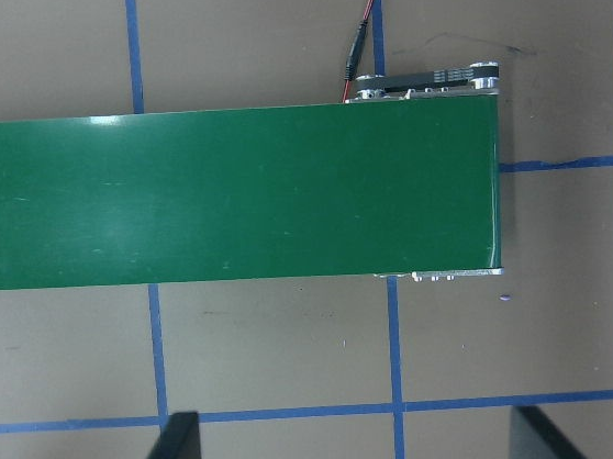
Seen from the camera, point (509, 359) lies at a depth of 0.517 metres.
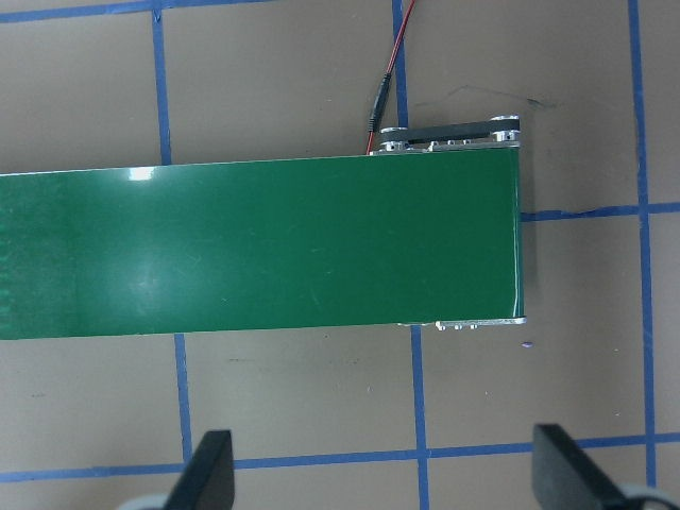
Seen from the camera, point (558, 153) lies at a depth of 0.495 metres.
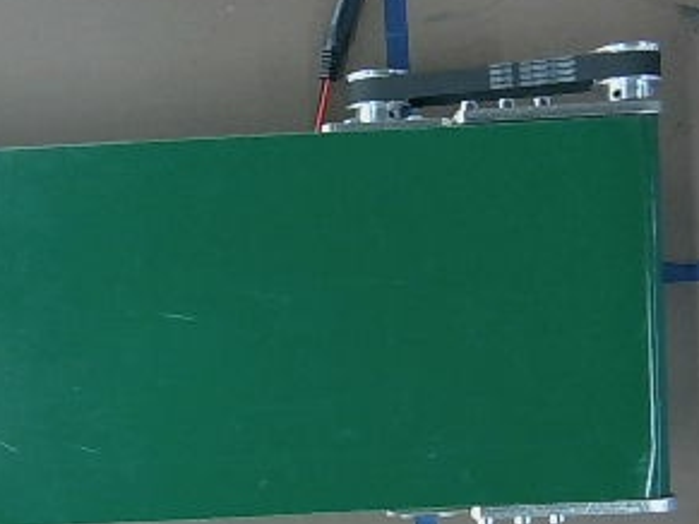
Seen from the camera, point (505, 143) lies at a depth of 0.443 metres.
